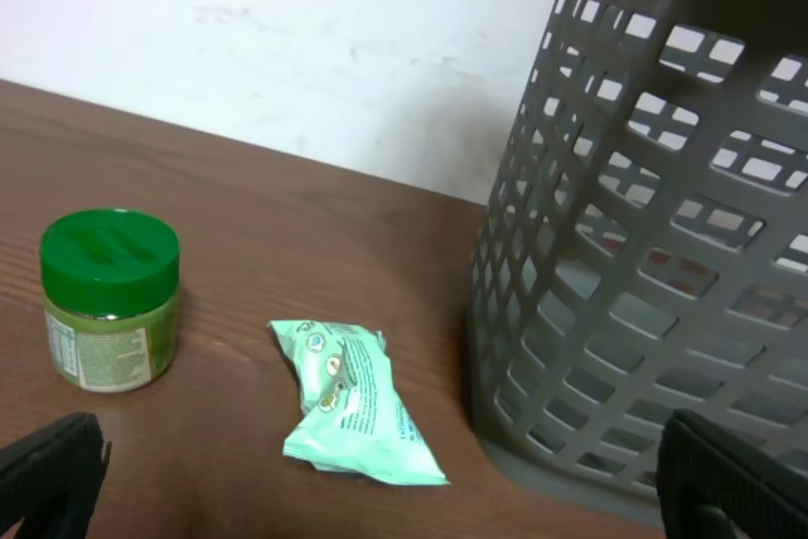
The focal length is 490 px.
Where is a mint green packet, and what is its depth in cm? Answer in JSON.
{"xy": [355, 434], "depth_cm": 24.1}
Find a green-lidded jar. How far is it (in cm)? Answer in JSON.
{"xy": [109, 247], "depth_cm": 24.3}
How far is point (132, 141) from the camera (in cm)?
52.8
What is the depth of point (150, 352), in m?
0.262
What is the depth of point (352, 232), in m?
0.483
